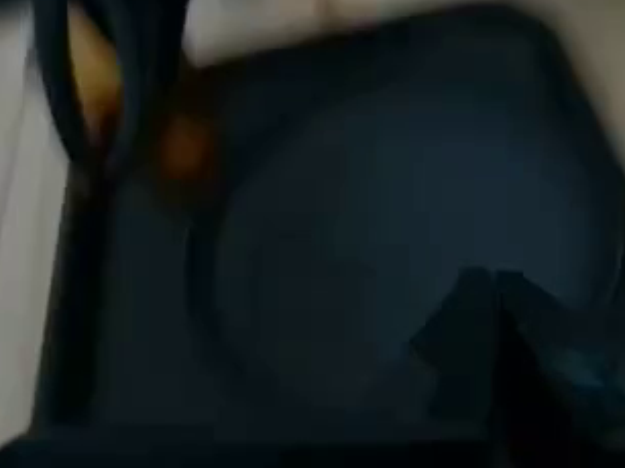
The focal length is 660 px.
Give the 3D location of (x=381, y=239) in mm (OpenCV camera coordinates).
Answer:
(42, 3, 393)

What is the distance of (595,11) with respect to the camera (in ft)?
1.456

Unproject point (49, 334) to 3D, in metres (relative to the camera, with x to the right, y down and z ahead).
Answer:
(-0.149, 0.058, 0.424)

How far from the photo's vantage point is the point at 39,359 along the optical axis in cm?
42.0

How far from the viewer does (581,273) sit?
344mm

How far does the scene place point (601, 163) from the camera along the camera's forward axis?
0.364 metres

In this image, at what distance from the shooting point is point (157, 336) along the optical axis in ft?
1.336

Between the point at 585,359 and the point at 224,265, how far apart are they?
0.350 m

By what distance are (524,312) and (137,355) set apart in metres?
0.349

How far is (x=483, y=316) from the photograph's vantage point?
0.273ft

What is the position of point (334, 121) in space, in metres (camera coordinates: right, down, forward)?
(0.016, -0.077, 0.449)

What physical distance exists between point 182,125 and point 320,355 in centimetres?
20.6

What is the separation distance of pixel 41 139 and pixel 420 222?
0.301 meters

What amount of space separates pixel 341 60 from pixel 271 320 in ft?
0.665

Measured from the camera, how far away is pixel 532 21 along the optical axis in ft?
1.476

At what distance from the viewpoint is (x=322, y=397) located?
35.4cm

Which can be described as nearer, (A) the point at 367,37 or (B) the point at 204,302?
(B) the point at 204,302

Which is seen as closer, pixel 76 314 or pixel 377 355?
pixel 377 355

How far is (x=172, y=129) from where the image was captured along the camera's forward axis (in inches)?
18.89

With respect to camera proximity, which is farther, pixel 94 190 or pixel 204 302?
pixel 94 190

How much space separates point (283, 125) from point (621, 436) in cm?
41.6
